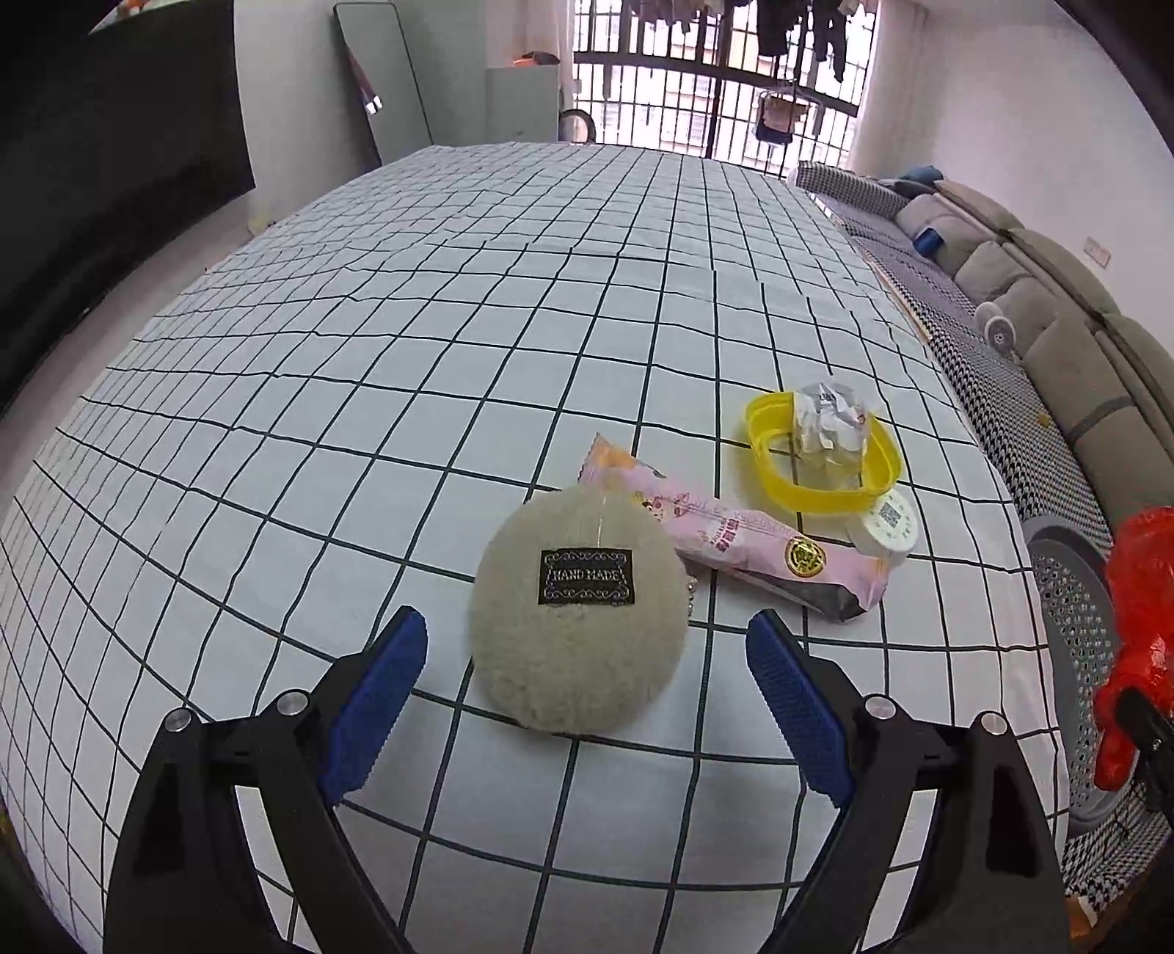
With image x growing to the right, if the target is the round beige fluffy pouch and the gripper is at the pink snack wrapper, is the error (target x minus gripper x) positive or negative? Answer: negative
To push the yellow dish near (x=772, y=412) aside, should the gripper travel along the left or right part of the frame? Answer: right
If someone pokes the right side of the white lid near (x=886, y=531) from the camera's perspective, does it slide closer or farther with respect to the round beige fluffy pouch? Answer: closer
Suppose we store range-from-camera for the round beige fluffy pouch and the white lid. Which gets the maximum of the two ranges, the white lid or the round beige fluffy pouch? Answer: the white lid
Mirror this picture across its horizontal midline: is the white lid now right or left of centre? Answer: right
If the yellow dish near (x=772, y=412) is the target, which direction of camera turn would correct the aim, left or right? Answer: right
